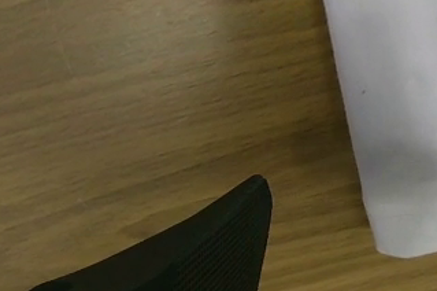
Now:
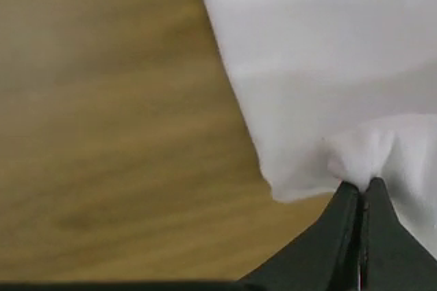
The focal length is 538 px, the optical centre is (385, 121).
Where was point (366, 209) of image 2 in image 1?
on the gripper
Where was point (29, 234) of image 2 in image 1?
[87, 239]
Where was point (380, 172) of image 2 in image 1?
moved
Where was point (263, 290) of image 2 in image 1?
on the gripper
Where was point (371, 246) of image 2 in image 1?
on the gripper
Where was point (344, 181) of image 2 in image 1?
on the gripper
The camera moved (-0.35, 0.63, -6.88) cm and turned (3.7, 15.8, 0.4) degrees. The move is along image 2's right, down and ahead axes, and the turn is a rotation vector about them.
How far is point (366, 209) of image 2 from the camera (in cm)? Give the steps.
Same point in image 1: it moves with the camera, so can't triangulate
Depth by eye ~ 11.9 cm
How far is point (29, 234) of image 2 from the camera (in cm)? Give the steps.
Same point in image 1: (87, 239)
Lens distortion: too large to triangulate
Depth by eye ~ 21.2 cm
